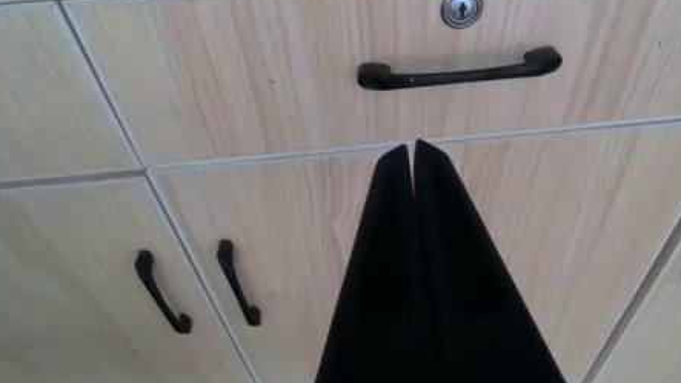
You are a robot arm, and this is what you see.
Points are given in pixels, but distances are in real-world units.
Straight-line distance, the spot at x=109, y=119 to the spot at x=405, y=37: 16.6 cm.
Measured in 3D, the distance from the spot at x=51, y=206 to the spot at x=249, y=22 is 19.5 cm.
The spot at x=664, y=140 lies at roughly 31.3 cm from the camera.
The estimated distance from the spot at x=326, y=288 to the spot at x=16, y=214 is 23.1 cm.
From where the picture was taken, the spot at x=16, y=214 is about 34.2 cm away.
Given the spot at x=326, y=288 and the spot at x=109, y=119, the farther one from the lens is the spot at x=326, y=288.
Of the spot at x=249, y=22 and the spot at x=51, y=206, the one in front from the camera's view is the spot at x=249, y=22.
The spot at x=405, y=37 is at a depth of 25.2 cm.
